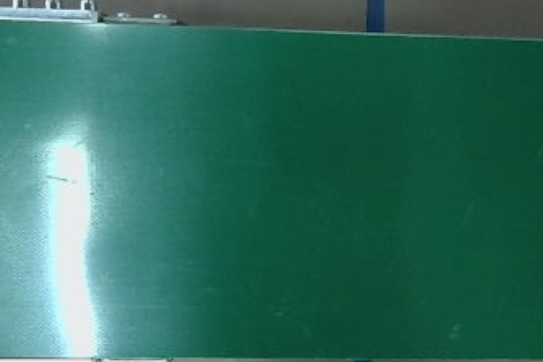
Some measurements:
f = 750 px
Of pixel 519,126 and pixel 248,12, pixel 519,126 is higher.
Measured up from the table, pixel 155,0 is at 0.0 centimeters.
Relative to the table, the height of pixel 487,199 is 6.5 centimeters.
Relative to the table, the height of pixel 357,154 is 6.5 centimeters.
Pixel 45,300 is 6.7 centimeters above the table.
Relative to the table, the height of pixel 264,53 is 6.6 centimeters.
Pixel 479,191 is 6.5 centimeters above the table.
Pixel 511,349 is 6.8 centimeters above the table.
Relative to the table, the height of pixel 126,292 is 6.6 centimeters.
